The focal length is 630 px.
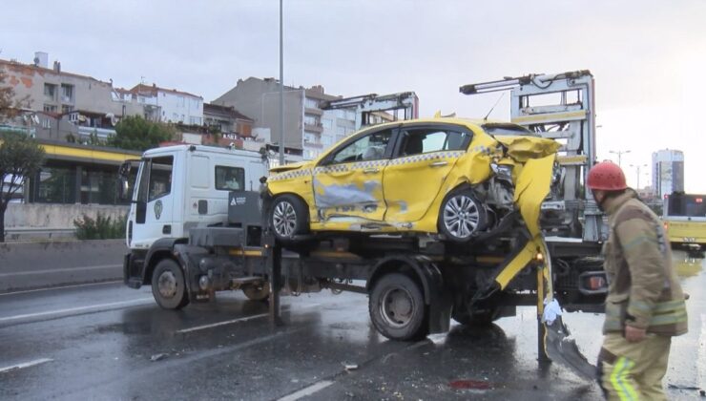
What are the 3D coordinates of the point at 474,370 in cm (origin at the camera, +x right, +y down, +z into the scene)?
(125, 175, 646)

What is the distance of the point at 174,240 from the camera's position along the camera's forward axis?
10.4 meters

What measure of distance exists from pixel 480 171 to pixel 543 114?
196 cm

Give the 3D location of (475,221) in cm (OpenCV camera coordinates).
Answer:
(130, 22, 666)

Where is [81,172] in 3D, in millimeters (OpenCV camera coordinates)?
(-12802, -1327, 29672)

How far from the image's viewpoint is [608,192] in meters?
3.88

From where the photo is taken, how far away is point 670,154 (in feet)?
177

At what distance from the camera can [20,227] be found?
1065 inches

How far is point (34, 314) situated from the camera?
1000 cm

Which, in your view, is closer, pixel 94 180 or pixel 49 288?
pixel 49 288

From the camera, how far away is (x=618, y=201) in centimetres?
384

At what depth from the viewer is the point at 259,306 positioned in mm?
11094

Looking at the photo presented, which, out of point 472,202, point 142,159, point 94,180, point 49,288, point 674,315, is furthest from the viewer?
point 94,180

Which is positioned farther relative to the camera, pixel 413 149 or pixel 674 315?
pixel 413 149

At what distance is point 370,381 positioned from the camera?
6039 mm

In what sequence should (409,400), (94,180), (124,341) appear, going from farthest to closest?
(94,180)
(124,341)
(409,400)

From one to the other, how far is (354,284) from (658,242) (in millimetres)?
5902

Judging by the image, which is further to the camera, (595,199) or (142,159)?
(142,159)

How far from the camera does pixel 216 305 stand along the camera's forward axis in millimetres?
11430

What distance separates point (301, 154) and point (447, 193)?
171 ft

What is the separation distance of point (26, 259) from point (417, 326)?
31.4 feet

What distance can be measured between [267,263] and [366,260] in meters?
1.60

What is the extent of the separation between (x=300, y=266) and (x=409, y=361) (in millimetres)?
2792
